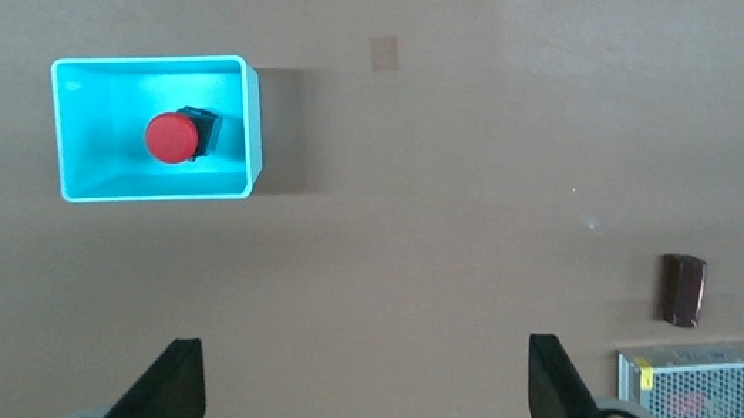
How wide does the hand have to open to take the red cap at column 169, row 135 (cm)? I'd put it at 3.8 centimetres.
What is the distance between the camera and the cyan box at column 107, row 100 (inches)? Approximately 18.4 inches.
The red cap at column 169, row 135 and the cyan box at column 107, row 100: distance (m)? I'd say 0.106 metres.
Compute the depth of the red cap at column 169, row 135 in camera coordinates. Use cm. The red cap at column 169, row 135 sits about 40.6 centimetres away.
